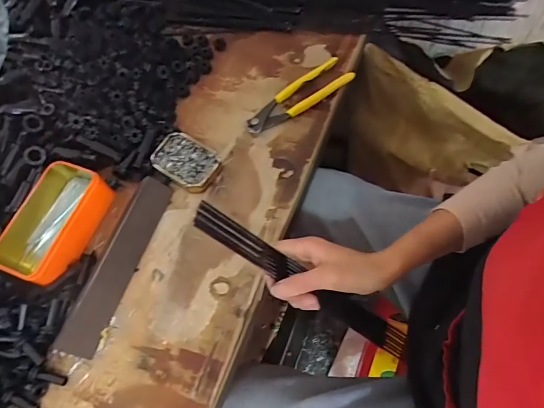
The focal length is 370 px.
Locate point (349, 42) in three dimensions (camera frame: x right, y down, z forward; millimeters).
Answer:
(113, -238, 545)

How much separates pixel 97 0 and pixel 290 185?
448 mm

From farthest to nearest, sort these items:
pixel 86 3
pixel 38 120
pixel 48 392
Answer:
pixel 86 3 > pixel 38 120 > pixel 48 392

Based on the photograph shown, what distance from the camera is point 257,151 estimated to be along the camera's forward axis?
0.500 m

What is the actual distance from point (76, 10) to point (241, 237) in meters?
0.488

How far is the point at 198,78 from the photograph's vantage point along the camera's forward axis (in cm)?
55.4

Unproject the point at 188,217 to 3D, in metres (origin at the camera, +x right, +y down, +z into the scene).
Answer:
(-0.107, 0.018, 0.473)

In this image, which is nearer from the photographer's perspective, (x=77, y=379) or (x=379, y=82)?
(x=77, y=379)

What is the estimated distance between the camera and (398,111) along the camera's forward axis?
65.1 cm

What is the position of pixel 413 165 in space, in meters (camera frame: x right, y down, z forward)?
(0.259, -0.071, 0.678)

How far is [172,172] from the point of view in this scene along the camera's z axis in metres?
0.480

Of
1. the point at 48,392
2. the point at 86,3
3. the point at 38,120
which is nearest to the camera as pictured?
the point at 48,392

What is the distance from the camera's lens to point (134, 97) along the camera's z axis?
507 mm

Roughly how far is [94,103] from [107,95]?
0.070 feet

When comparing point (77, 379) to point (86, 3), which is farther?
point (86, 3)

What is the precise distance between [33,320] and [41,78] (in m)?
0.333

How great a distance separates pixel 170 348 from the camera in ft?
1.333

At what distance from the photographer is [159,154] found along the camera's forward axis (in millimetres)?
493

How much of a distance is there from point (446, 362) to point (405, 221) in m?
0.182

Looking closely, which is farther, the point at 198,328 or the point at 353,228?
the point at 353,228

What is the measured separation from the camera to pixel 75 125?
50.8 cm

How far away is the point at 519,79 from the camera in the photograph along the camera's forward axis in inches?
26.03

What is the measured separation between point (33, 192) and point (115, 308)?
182mm
